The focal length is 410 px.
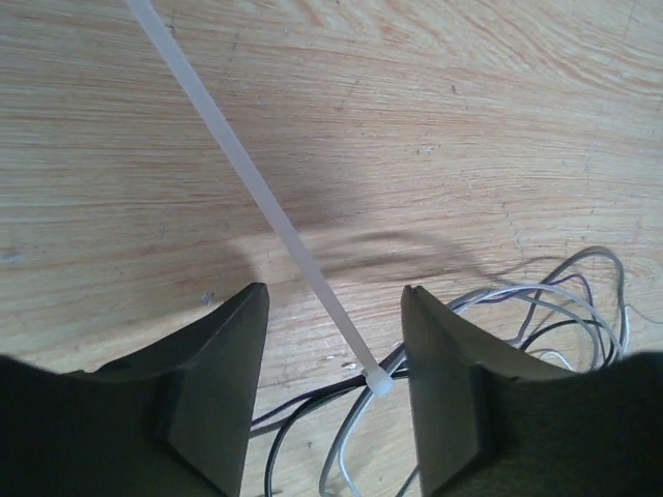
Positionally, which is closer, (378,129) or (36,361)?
(36,361)

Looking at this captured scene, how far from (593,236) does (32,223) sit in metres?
0.292

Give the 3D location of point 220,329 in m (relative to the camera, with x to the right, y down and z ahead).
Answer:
(-0.027, 0.019, 0.097)

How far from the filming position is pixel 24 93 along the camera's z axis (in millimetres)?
107

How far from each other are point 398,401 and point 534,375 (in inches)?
6.35

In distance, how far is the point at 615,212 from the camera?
0.862 feet

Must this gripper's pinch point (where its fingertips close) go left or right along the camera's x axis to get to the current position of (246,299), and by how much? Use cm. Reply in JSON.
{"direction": "left", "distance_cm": 2.0}

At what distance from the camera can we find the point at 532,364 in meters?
0.074

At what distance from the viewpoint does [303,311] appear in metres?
0.170

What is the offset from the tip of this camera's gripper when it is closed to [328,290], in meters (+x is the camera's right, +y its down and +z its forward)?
(0.005, -0.001, 0.023)

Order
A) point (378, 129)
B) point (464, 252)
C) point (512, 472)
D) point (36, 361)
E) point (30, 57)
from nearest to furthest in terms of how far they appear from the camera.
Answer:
point (512, 472) → point (30, 57) → point (36, 361) → point (378, 129) → point (464, 252)

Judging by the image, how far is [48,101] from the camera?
0.360 ft

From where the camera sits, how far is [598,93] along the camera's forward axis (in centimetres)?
21.8

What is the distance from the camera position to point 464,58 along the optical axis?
0.170 meters

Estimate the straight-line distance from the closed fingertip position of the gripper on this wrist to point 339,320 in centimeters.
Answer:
3.5

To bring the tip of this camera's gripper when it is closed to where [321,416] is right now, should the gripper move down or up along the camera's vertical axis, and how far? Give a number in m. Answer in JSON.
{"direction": "down", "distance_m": 0.062}

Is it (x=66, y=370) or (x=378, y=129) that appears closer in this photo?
(x=66, y=370)

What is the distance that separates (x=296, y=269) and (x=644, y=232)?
0.894 feet

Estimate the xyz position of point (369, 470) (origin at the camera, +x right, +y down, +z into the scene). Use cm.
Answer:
(2.0, 12.2, 22.2)

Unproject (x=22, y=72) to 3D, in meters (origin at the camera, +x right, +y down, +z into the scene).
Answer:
(-0.081, -0.046, 0.105)

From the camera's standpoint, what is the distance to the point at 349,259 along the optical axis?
6.81 inches

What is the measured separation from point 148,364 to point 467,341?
66 millimetres

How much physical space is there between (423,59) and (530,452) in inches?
5.83

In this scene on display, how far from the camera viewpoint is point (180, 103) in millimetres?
125

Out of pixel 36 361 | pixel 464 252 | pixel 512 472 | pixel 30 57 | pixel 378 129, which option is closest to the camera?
pixel 512 472
